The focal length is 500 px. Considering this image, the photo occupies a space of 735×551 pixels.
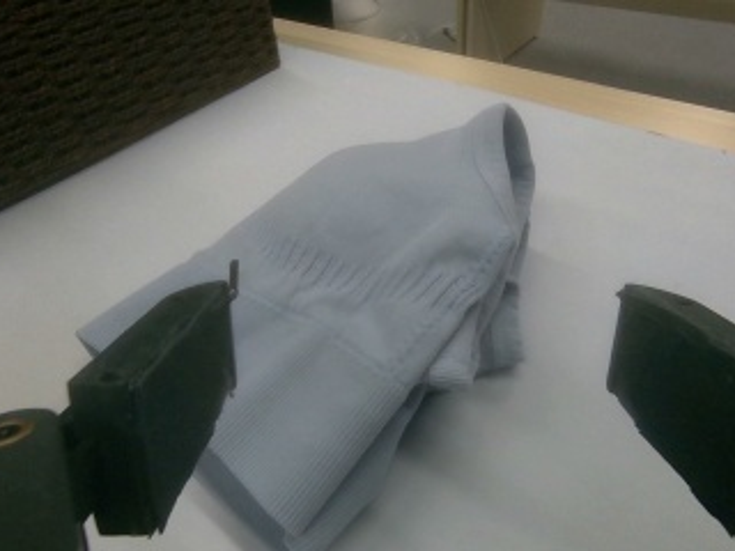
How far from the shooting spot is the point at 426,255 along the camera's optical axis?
0.193 metres

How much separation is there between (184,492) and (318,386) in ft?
0.234

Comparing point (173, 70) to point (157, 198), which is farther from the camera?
point (173, 70)

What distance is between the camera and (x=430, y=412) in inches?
8.08

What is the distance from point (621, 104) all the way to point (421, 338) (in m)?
0.354

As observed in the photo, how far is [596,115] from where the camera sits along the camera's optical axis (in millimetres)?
406

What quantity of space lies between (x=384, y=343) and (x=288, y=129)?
0.268 meters

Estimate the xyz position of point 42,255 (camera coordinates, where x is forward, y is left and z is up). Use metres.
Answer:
(0.317, 0.205, 0.012)

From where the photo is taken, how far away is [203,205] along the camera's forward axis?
336mm

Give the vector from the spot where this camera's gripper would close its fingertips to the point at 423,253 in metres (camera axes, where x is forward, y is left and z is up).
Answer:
(0.082, -0.011, 0.015)

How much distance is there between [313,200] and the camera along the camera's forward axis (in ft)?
0.784

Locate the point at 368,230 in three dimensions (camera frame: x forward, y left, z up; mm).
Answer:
(217, -1, 19)

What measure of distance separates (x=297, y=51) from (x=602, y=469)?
47.6 cm

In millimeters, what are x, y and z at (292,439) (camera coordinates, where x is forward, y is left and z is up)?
(168, 25, -55)

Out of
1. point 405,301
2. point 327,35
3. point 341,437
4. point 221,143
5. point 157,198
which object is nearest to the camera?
point 341,437

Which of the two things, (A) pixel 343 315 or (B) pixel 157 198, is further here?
(B) pixel 157 198

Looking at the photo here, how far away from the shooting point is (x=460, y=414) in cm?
20.4

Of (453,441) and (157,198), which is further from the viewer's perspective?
(157,198)

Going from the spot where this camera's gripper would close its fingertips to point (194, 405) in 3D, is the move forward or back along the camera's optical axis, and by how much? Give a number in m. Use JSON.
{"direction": "back", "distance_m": 0.034}

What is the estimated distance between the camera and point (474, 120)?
0.240 m

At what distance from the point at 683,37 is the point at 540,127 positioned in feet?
6.574

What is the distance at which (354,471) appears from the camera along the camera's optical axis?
0.558 feet

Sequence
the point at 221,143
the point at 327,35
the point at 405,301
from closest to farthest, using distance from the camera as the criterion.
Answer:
the point at 405,301
the point at 221,143
the point at 327,35

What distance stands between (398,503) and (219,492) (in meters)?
0.067

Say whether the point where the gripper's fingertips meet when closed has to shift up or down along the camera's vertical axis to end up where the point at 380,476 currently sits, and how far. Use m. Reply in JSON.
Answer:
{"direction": "down", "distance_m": 0.065}

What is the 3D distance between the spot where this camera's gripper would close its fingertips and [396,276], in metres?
0.083

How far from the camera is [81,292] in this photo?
287 mm
